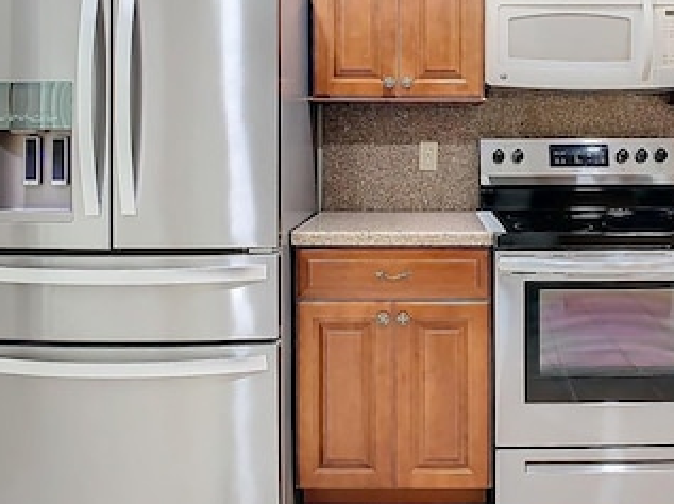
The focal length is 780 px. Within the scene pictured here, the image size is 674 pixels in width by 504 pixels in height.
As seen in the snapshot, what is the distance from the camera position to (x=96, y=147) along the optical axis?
220 cm

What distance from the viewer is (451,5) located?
8.51 ft

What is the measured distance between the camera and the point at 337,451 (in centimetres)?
252

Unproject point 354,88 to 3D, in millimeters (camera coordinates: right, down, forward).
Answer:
(60, -568, 2676)

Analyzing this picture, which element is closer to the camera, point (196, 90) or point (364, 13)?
point (196, 90)

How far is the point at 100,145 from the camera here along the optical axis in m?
2.21

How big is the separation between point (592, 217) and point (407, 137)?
0.76m

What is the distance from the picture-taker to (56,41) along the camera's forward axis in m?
2.20

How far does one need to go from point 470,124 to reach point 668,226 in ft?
2.83

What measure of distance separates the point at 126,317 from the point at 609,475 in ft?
4.87

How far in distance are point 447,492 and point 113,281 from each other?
3.96 ft

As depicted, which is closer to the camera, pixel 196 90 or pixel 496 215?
pixel 196 90

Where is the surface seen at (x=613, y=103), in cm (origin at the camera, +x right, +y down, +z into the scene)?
(107, -57, 289)

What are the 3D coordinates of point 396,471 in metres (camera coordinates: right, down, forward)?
(0.19, 0.67, 2.51)

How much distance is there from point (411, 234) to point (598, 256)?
57 cm

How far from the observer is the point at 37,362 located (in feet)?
7.64

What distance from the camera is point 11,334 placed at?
2349 millimetres

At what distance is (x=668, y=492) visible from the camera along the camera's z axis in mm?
2370

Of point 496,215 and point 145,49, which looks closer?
point 145,49

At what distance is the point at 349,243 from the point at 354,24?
779mm

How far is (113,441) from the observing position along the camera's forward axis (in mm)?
2340
